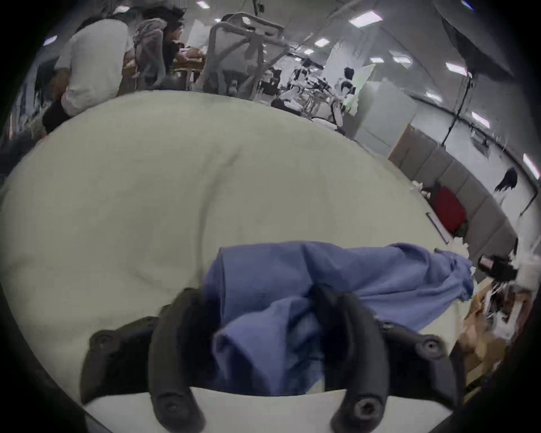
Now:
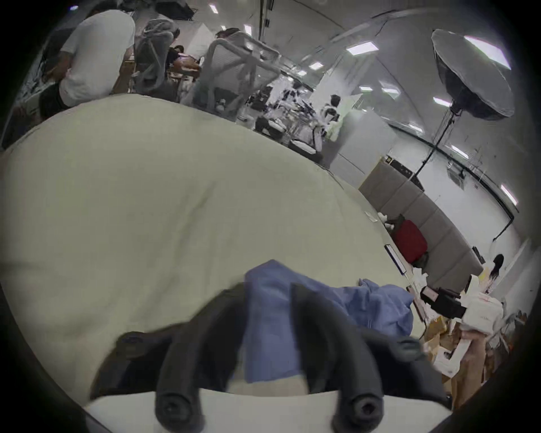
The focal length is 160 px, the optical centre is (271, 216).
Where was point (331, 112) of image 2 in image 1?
[347, 85]
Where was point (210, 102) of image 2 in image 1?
[221, 85]
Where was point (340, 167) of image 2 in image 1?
[365, 140]
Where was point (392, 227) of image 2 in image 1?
[429, 194]
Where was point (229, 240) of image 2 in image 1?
[265, 199]
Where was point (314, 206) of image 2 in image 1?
[352, 169]
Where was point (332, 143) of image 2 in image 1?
[352, 118]
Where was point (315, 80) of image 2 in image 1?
[323, 57]
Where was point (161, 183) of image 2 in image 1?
[176, 149]
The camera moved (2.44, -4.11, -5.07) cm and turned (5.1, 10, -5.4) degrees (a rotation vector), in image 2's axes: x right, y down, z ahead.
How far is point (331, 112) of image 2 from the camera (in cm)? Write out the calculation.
Same point in image 1: (347, 85)
Lens distortion: too large to triangulate
Depth by eye ≈ 236.0 cm
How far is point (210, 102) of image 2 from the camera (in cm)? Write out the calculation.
Same point in image 1: (221, 85)
Lens distortion: too large to triangulate
Depth by eye ≈ 85.5 cm
